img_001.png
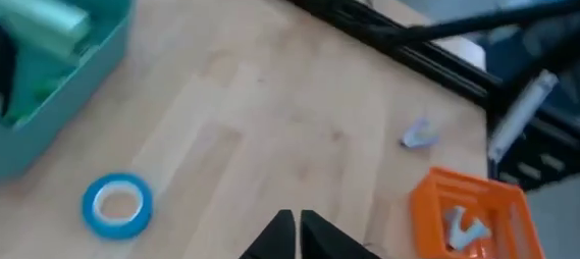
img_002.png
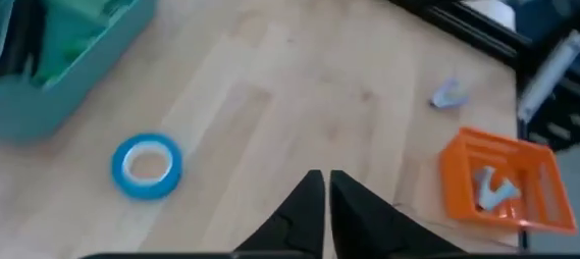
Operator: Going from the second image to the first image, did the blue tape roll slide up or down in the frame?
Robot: down
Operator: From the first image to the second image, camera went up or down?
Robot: down
